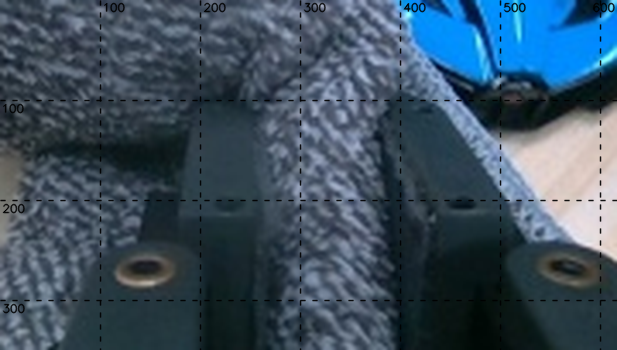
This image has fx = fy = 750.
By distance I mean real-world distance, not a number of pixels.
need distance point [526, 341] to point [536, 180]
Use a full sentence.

The vector from point [526, 341] to point [536, 180] has a length of 8.0 cm.

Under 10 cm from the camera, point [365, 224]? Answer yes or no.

yes

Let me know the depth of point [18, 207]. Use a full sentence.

From the lens, point [18, 207] is about 9.6 cm away.

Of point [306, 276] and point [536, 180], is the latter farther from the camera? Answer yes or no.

yes

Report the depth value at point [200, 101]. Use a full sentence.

The distance between the camera and point [200, 101] comes out to 9.2 cm.

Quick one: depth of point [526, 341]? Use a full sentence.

Point [526, 341] is at a depth of 6.5 cm.

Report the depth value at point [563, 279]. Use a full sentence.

From the lens, point [563, 279] is about 7.0 cm away.

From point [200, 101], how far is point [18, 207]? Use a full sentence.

The distance separating point [200, 101] and point [18, 207] is roughly 2.9 cm.

